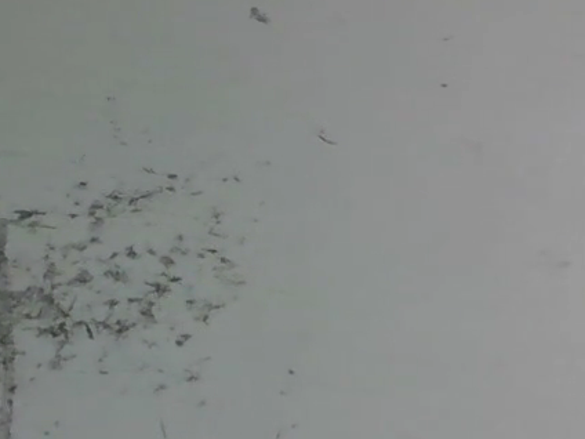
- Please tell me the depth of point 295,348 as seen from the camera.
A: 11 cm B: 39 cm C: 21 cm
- B
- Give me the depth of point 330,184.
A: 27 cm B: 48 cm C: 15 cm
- B
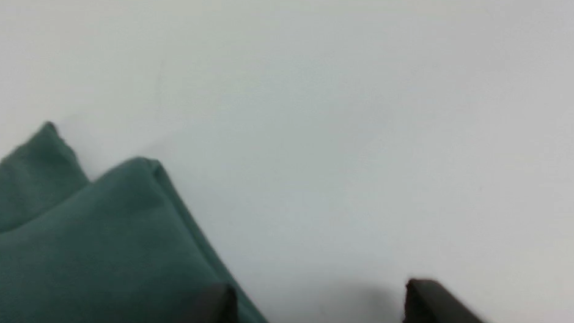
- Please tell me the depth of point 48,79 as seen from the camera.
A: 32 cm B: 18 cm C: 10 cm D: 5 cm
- B
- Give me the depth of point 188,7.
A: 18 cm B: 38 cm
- A
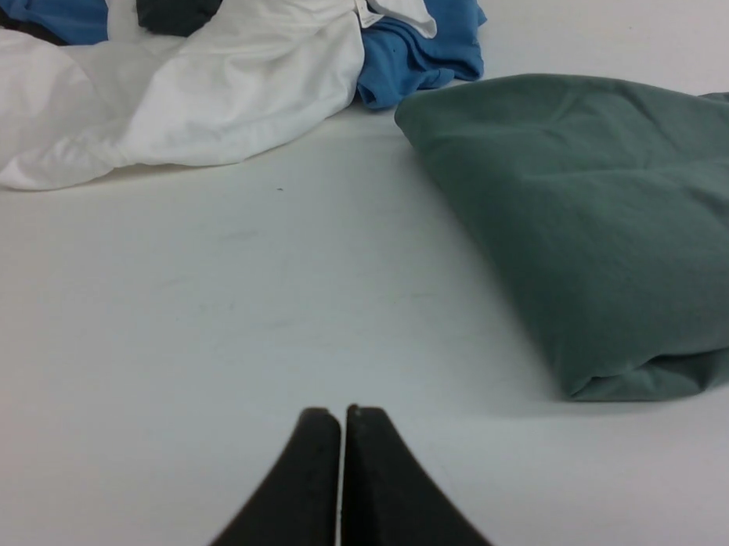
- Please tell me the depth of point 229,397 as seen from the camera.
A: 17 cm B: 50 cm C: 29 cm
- C
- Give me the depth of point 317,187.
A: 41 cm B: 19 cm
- A
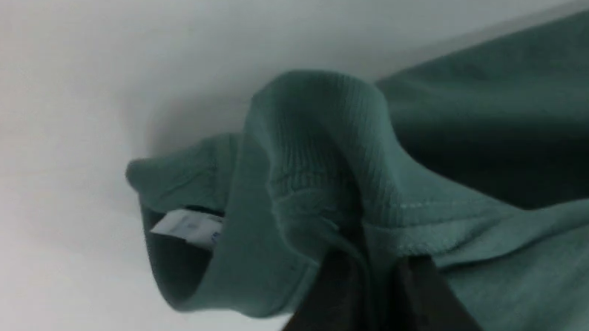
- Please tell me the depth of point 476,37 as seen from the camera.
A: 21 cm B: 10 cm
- A
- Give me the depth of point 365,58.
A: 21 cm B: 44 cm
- A
